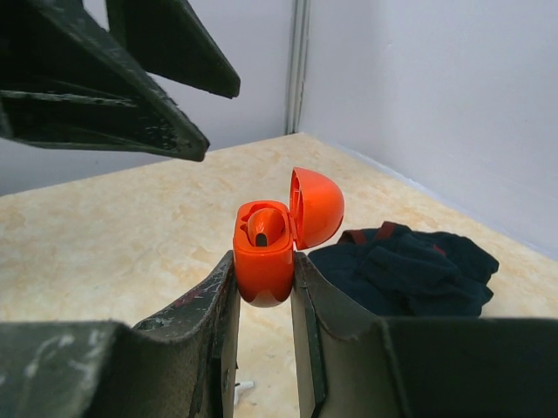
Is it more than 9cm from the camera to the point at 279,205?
yes
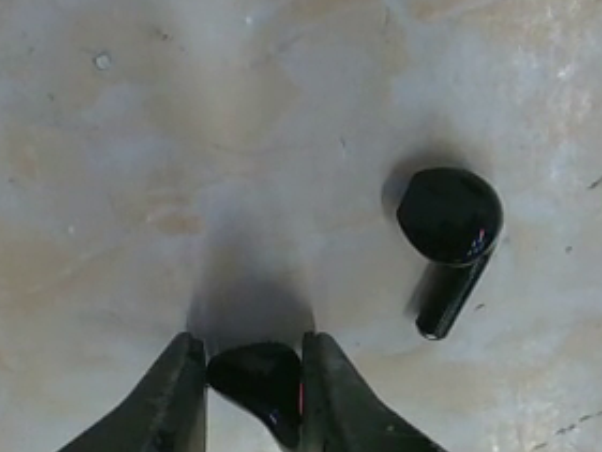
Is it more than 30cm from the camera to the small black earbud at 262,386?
no
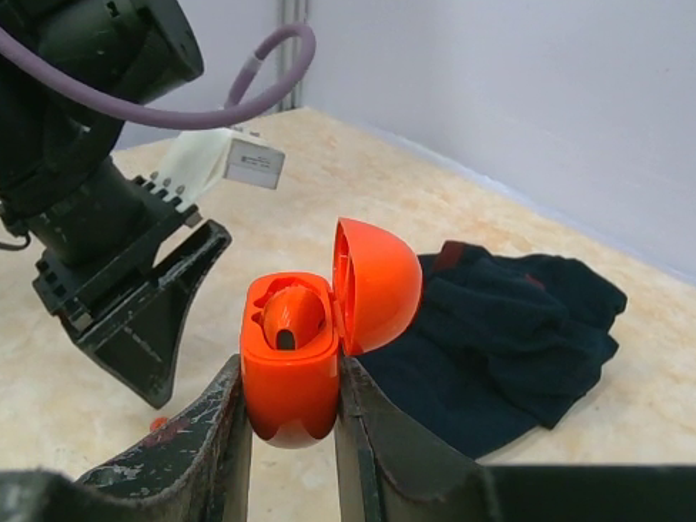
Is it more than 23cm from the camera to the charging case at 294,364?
no
